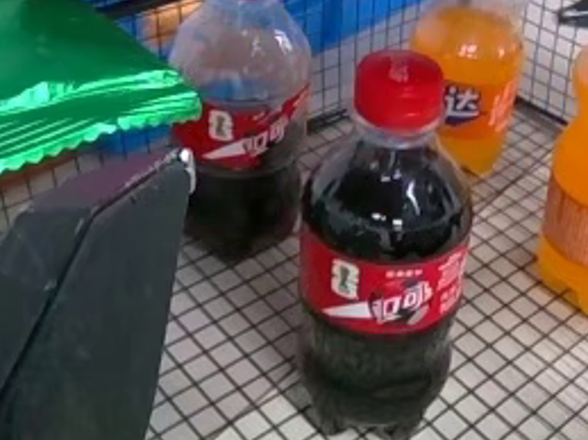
Query: closer one? the surface at (368, 266) / the surface at (291, 187)
Result: the surface at (368, 266)
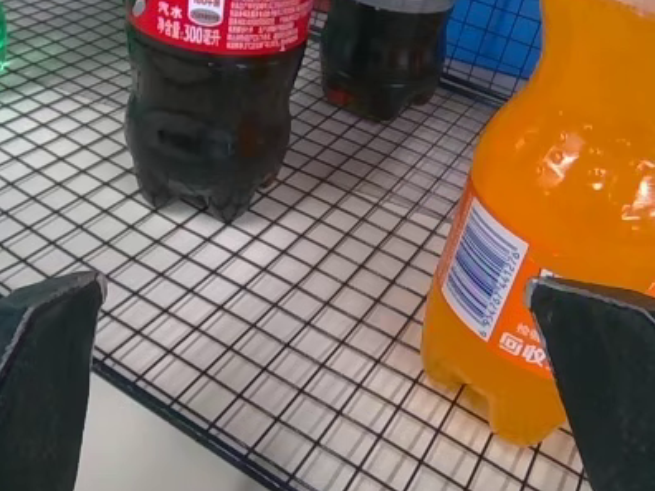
Query: closer one? the surface at (253, 184) / the cola bottle at (222, 25)
Result: the cola bottle at (222, 25)
